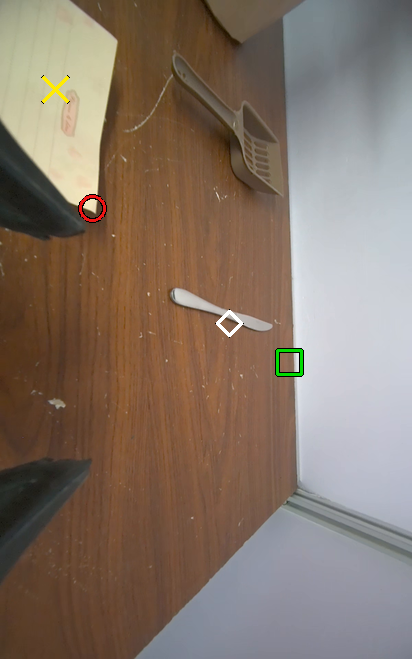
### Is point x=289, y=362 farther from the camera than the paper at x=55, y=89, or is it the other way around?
point x=289, y=362

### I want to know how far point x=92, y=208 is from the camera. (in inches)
7.8 inches

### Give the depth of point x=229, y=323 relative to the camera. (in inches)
13.3 inches

